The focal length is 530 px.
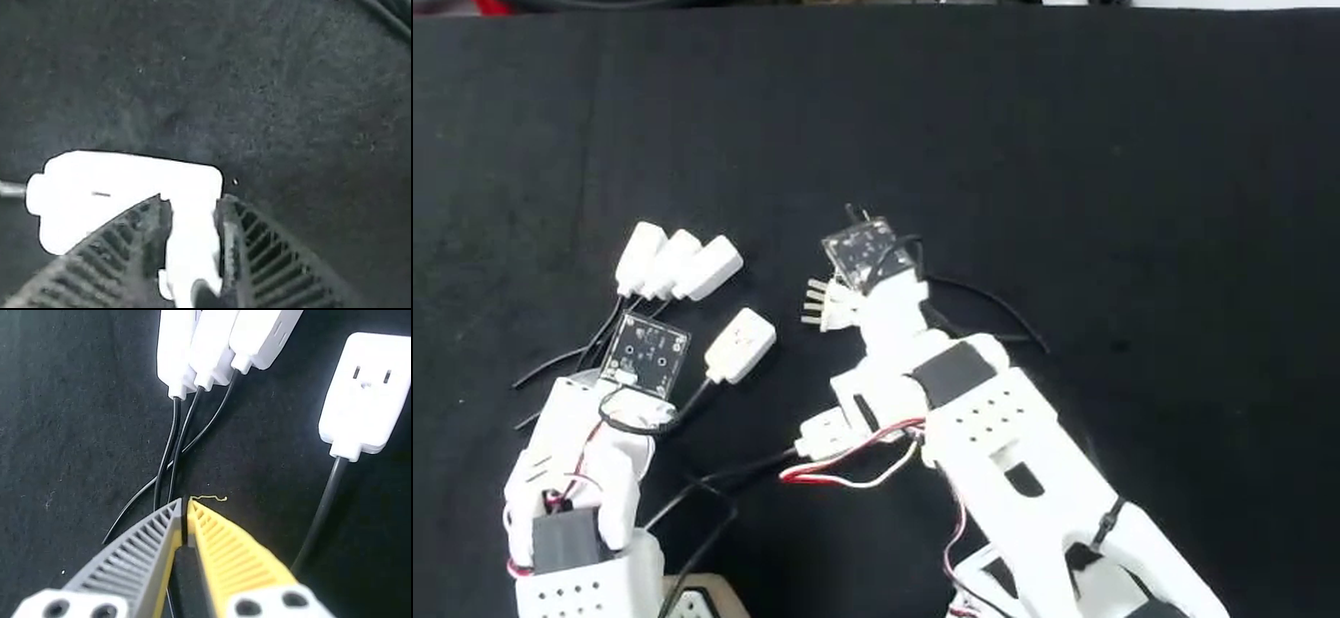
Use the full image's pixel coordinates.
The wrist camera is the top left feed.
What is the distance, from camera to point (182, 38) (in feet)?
0.512

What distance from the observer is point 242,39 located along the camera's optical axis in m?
0.154

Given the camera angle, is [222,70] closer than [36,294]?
No

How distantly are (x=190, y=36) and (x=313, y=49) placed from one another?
3.6 centimetres

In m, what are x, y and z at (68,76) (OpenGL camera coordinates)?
(-0.041, 0.023, -0.161)

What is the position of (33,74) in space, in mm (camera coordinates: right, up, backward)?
(-52, 24, -162)

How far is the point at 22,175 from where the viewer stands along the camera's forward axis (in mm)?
169

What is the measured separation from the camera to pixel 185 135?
0.531 feet

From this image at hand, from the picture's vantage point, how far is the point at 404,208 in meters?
0.160

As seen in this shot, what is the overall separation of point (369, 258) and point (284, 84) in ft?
0.194

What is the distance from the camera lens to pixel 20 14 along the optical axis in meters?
0.159

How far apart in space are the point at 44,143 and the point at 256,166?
0.066m

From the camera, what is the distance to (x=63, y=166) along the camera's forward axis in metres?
0.161

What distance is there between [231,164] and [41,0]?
0.243ft

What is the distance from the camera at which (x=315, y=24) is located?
151 millimetres

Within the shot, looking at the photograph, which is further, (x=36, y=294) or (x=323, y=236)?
(x=323, y=236)
